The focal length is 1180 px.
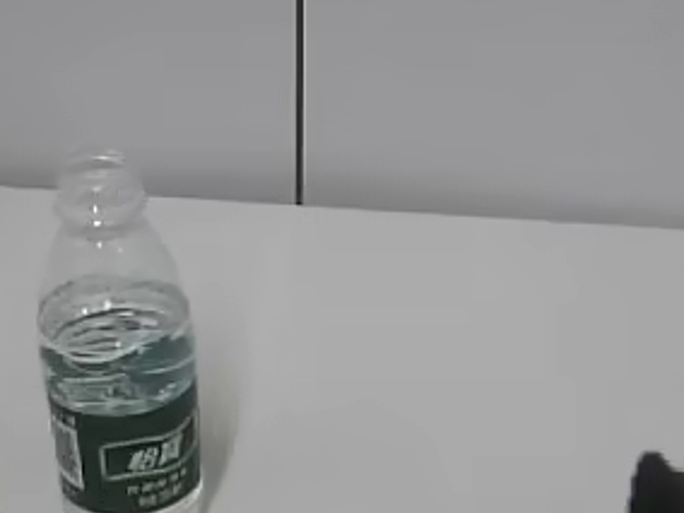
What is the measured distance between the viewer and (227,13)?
0.706 metres

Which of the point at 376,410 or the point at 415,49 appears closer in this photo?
the point at 376,410

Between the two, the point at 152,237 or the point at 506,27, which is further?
the point at 506,27

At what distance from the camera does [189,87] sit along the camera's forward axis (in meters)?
0.737

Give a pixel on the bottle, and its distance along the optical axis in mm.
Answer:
(121, 367), 449 mm

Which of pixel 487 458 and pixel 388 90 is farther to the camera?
pixel 388 90

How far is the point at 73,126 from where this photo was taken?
0.760m

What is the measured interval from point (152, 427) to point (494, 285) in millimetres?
279

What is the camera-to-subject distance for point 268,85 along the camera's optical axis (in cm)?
73.1

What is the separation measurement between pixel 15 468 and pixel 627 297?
0.350 meters

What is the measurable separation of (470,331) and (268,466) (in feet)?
0.508

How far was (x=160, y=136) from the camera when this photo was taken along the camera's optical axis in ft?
2.485

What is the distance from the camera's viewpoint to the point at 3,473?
0.536 metres

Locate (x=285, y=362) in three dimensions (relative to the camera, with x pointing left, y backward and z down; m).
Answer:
(0.030, -0.614, 0.055)

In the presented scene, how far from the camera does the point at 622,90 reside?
0.713 metres

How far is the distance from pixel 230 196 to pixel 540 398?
27.5 cm

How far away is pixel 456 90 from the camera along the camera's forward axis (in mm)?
721

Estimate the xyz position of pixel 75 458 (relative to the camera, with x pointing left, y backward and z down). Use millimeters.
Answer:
(107, -469, 81)
